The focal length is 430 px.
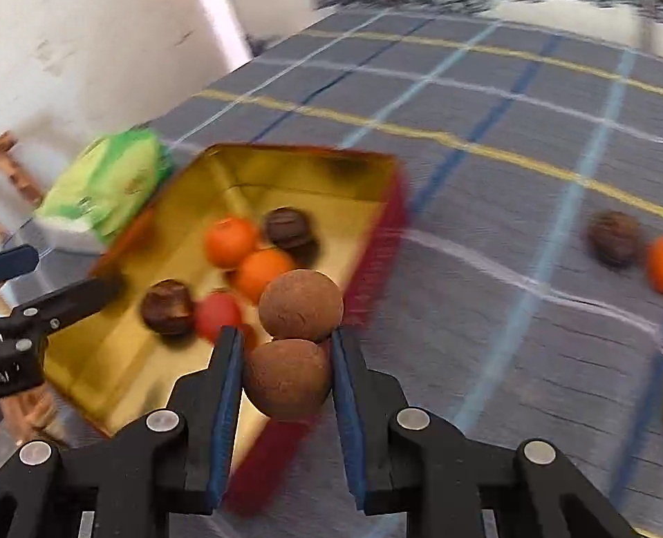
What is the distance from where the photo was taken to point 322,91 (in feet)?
1.549

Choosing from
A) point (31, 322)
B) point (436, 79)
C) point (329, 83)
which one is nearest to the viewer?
point (31, 322)

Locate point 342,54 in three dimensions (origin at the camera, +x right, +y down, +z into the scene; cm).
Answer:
(2.1, -29.6, 54.0)

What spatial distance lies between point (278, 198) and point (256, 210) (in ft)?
0.067

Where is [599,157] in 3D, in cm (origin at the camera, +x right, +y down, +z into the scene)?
(23.0, -8.7, 29.9)

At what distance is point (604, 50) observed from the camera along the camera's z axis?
1.374ft

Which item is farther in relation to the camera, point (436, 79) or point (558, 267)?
point (436, 79)

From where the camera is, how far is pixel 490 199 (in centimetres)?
29.8

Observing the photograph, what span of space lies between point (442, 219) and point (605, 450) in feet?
0.628

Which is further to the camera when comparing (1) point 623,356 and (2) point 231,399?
(1) point 623,356

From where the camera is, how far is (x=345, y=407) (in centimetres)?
9.3

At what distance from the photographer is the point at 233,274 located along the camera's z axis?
30.5cm

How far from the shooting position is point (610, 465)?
6.34 inches

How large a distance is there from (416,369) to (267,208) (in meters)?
0.187

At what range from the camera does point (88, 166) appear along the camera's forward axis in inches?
13.92

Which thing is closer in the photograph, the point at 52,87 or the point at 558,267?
the point at 558,267

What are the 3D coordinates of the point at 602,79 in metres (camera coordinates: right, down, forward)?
(0.315, -0.203, 0.375)

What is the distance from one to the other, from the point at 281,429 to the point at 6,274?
0.635 feet

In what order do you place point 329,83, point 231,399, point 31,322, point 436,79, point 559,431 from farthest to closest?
point 329,83, point 436,79, point 559,431, point 31,322, point 231,399

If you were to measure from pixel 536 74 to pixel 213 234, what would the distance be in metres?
0.387

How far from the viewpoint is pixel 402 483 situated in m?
0.072

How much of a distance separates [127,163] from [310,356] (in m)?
0.339

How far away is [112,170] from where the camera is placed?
1.166 ft
